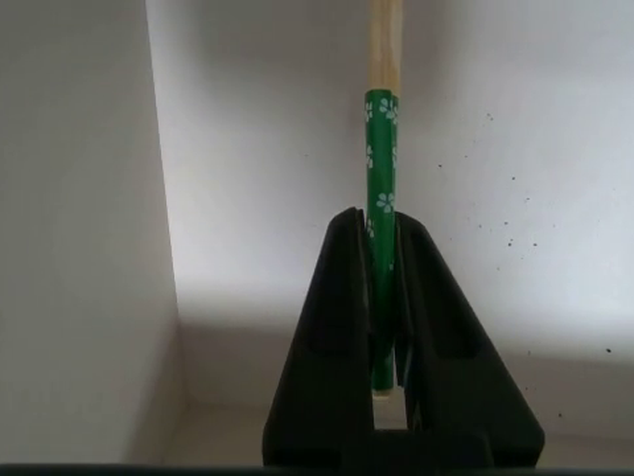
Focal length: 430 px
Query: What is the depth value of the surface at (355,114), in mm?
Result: 176mm.
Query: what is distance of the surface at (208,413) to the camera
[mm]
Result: 246mm.
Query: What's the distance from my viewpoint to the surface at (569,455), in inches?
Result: 8.7in.
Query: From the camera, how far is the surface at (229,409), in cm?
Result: 24.8cm.
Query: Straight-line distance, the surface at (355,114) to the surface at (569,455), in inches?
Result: 8.2in.
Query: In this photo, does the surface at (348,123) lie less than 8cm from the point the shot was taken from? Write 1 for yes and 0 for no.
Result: 0
